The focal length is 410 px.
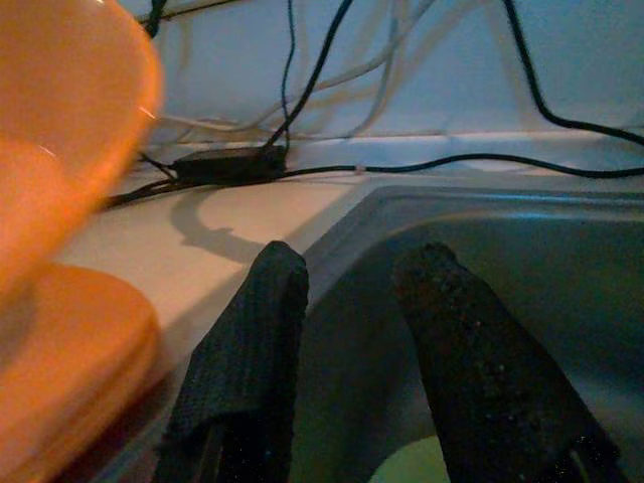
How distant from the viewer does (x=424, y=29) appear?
36.5 cm

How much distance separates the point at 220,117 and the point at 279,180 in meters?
0.13

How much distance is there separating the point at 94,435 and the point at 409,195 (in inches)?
11.72

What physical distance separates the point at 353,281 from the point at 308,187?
0.18m

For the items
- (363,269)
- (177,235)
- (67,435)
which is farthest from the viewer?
(177,235)

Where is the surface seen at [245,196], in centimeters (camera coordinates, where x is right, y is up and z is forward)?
(-8.1, 4.4, 43.1)

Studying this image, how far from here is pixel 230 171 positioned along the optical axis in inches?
18.86

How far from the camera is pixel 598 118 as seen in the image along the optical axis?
0.34 m

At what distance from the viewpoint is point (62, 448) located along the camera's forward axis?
0.14m

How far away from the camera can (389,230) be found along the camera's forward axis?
317 mm

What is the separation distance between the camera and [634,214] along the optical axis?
289 millimetres

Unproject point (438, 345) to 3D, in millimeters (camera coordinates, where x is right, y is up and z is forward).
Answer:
(22, -20, 75)

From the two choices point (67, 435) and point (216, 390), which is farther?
point (67, 435)

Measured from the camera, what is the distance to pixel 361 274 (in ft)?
0.92

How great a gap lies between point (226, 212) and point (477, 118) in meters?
0.26

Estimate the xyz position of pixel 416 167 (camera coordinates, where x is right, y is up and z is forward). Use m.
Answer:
(0.100, 0.074, 0.423)

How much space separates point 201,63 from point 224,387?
0.52 metres

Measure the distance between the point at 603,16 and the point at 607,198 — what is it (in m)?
0.14

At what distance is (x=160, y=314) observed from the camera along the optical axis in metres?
0.23

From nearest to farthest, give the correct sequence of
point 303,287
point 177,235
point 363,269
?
point 303,287 < point 363,269 < point 177,235

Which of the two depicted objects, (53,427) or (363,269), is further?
(363,269)

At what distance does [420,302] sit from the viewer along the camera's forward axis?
85 mm
